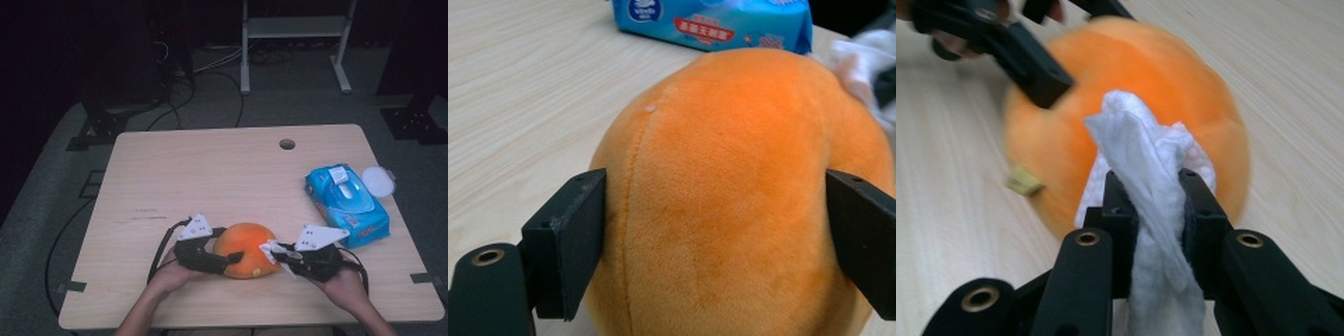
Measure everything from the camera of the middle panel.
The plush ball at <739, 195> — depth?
~7.7 cm
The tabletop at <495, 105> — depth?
~22.5 cm
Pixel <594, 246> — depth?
~8.0 cm
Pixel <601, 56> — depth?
~29.0 cm
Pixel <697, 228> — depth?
~7.5 cm
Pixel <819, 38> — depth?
~38.6 cm
